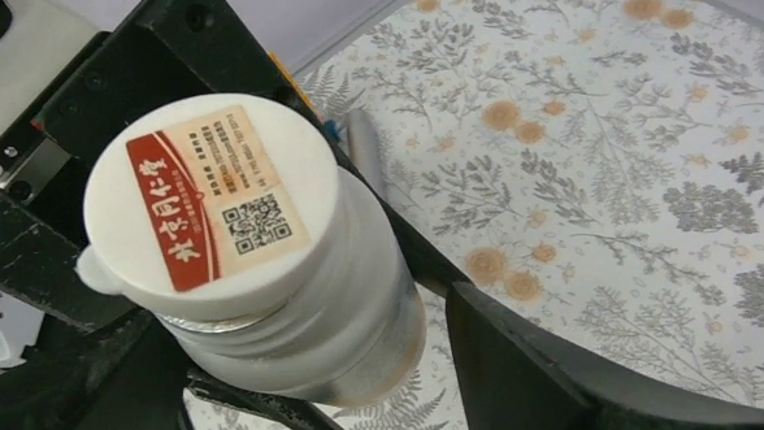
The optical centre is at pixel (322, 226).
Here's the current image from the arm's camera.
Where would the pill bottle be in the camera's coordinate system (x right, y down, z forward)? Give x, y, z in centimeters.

[-1.1, 0.2, 8.1]

